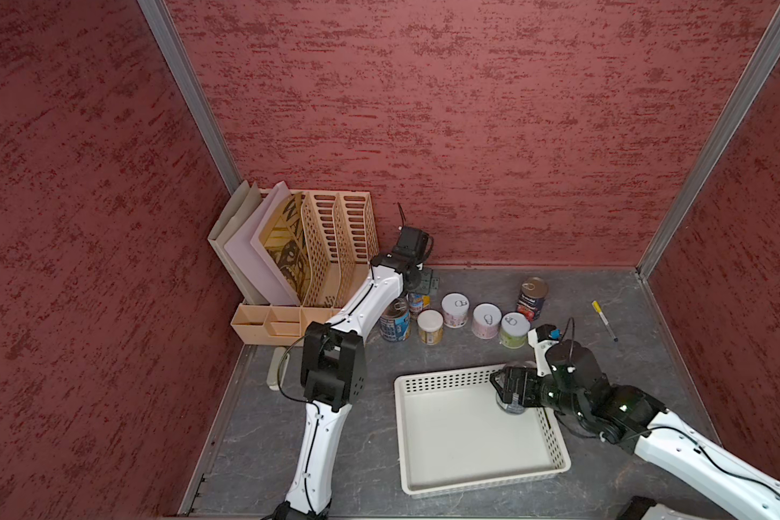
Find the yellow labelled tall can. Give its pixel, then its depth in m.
(420, 300), 1.041 m
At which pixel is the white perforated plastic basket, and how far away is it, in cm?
(455, 434), 90.1 cm
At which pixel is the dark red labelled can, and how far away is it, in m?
(534, 288), 1.039 m
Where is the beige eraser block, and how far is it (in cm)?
(274, 372), 94.1 cm
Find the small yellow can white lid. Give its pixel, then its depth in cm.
(430, 322), 101.3 cm
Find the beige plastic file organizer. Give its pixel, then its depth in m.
(344, 226), 1.101 m
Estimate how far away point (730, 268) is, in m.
0.907
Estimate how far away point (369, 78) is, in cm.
82.9
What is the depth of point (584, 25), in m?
0.755
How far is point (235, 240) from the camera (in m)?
0.883
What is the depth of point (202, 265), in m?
0.911
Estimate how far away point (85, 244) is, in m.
0.611
